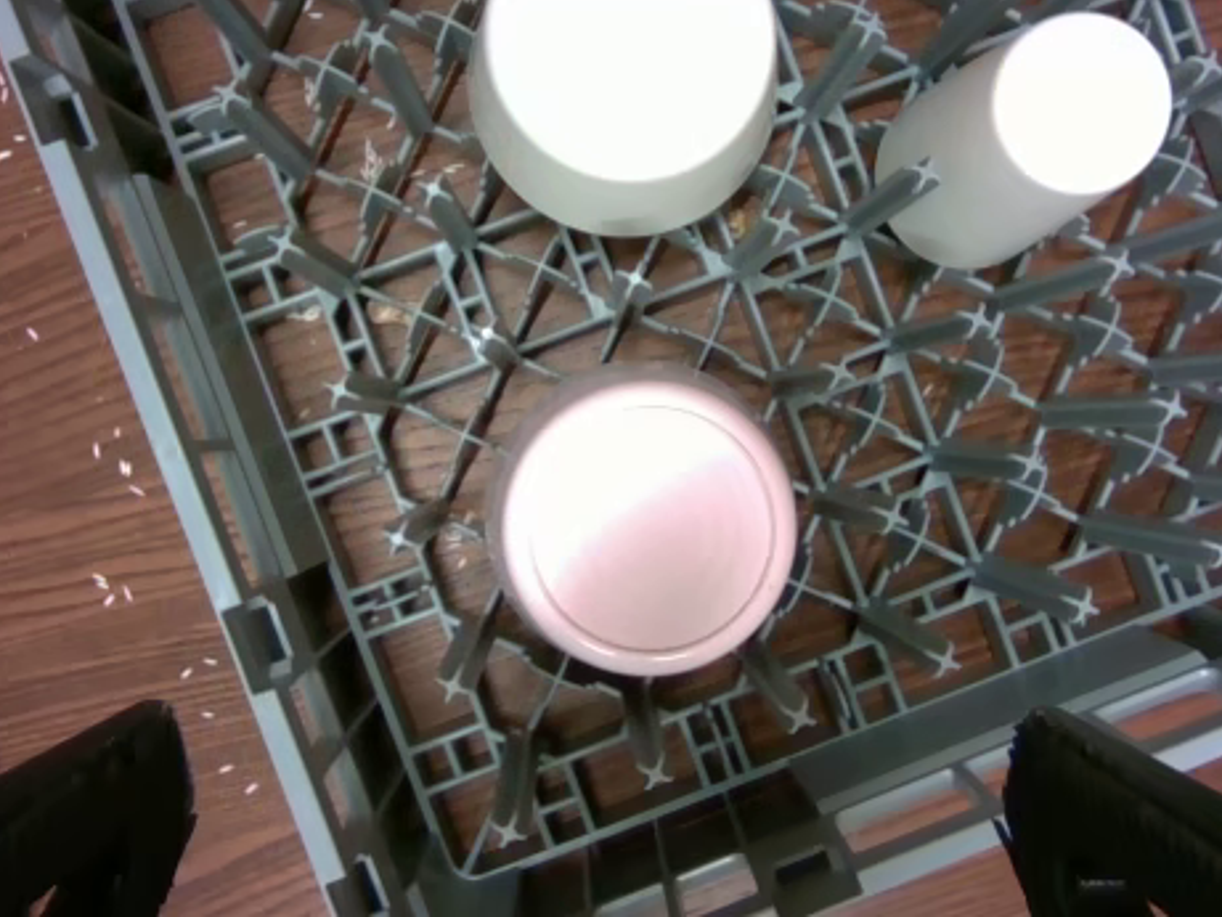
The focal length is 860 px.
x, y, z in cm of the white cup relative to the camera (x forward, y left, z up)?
(26.1, -13.2, 9.6)

